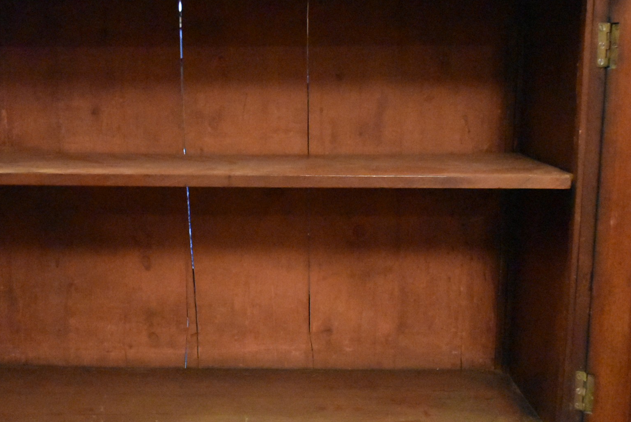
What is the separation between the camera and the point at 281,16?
6.20ft

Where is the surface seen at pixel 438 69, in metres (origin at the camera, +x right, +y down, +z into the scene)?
(0.29, -0.34, 1.93)

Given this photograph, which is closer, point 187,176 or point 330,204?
point 187,176

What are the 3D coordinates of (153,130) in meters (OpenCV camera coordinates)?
(-0.40, -0.20, 1.90)

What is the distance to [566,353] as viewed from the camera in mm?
1565

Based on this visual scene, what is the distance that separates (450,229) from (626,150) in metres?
0.57

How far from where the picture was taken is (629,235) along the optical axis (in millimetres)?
1509

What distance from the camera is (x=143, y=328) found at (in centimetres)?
198

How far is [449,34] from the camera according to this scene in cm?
192

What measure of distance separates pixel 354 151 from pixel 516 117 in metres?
0.39

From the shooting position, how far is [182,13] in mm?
1875

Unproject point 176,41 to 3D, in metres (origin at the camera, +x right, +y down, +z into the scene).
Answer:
(-0.34, -0.41, 1.88)

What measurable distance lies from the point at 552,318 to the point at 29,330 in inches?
50.1

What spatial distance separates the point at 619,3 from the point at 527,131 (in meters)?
0.45

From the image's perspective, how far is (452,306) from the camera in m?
2.01

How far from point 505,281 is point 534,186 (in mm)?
540

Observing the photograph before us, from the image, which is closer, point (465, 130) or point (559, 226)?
point (559, 226)

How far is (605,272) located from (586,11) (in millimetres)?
485

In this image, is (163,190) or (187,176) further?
(163,190)

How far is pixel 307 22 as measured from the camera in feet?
6.22

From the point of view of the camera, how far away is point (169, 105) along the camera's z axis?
1902 millimetres
